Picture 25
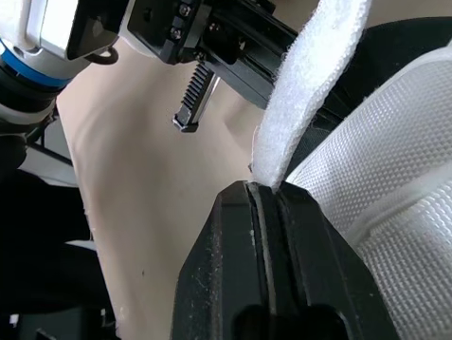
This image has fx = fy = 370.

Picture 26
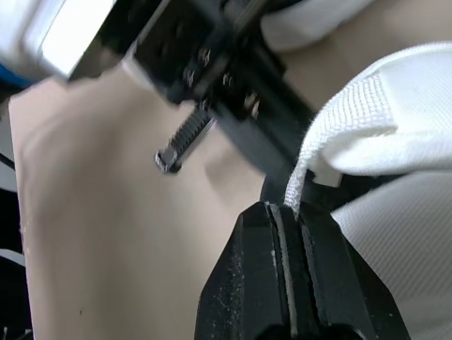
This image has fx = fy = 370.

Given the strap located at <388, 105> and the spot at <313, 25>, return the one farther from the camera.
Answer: spot at <313, 25>
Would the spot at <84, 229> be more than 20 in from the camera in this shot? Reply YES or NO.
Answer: NO
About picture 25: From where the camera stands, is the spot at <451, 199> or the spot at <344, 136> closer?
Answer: spot at <451, 199>
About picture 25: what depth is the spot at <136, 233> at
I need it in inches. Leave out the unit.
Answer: 10.5
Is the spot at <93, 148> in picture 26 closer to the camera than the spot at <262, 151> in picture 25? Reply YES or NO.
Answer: NO
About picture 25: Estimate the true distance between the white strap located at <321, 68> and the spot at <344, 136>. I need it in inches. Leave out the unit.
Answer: 1.3
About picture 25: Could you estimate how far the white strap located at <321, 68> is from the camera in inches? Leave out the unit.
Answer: 3.1
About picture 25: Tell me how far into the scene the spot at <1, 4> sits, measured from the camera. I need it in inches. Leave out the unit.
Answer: 4.9
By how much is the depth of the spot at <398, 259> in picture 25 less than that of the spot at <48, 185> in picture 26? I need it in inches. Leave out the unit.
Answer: 8.5
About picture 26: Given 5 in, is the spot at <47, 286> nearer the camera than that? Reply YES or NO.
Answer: NO
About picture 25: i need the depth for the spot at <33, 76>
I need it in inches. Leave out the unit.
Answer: 8.9
